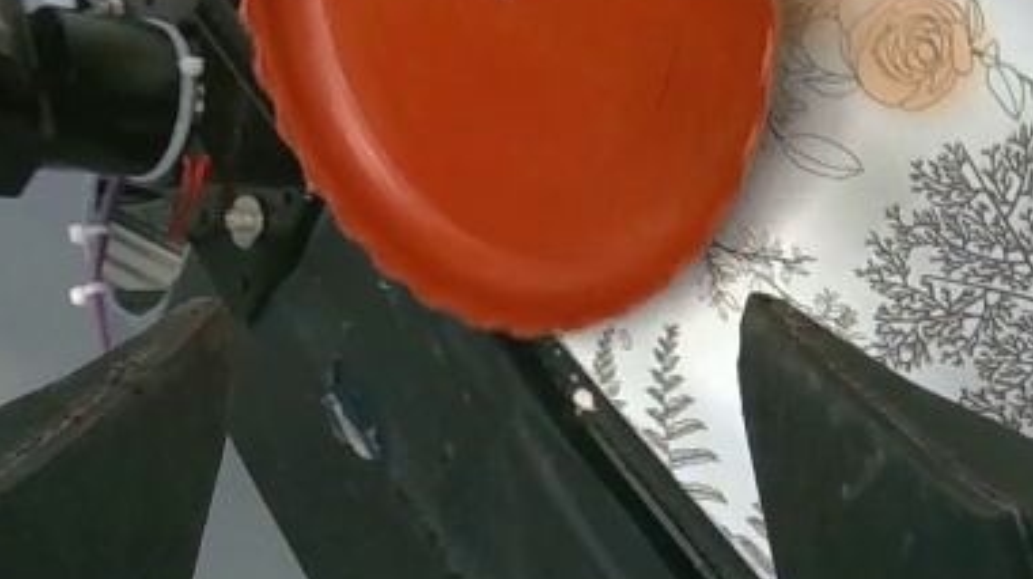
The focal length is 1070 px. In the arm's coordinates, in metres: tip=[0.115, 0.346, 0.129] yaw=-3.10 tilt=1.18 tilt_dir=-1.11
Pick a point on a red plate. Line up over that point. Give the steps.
Red plate: pixel (509, 6)
Going straight down, the gripper lands at: (871, 327)
Offset right in the picture ≈ -0.082 m
Offset up in the picture ≈ 0.082 m
Picture right, in the arm's axes = (cos(yaw), sin(yaw)) = (cos(-3.10), sin(-3.10)) = (-0.999, -0.042)
Picture up, in the arm's axes = (-sin(yaw), cos(yaw)) = (0.042, -0.999)
Move = offset right * picture right + offset up * picture up = -0.082 * (-0.999, -0.042) + 0.082 * (0.042, -0.999) = (0.085, -0.078) m
Target = tip + move = (0.115, 0.346) + (0.085, -0.078) = (0.200, 0.268) m
Distance to move = sqrt(0.085^2 + (-0.078)^2) = 0.115 m
Lined up to begin with (within 0.02 m)? 0.115 >= 0.02, so no
